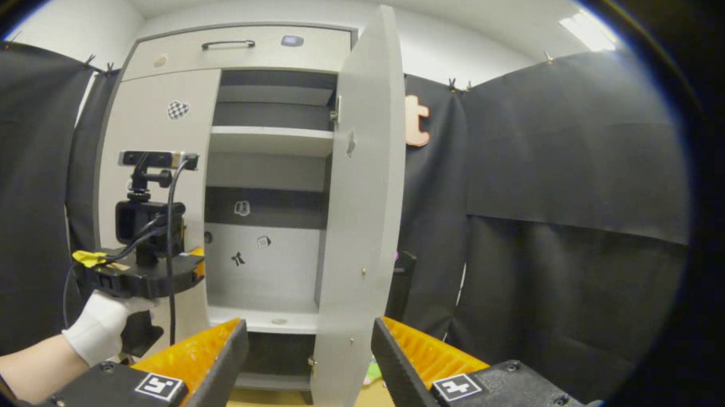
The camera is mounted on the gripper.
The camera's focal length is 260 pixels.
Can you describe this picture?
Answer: A wide-angle view past two orange and black gripper fingers shows a pale cabinet with one door open, dark curtains around it, and a gloved hand holding a camera rig on the left.
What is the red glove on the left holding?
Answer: The glove is white, not red, and it is holding a black device with cameras mounted on it.
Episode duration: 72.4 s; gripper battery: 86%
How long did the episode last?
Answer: The episode lasted 72.4 seconds.
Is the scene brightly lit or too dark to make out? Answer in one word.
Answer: Bright
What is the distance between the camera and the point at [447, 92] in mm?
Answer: 1224
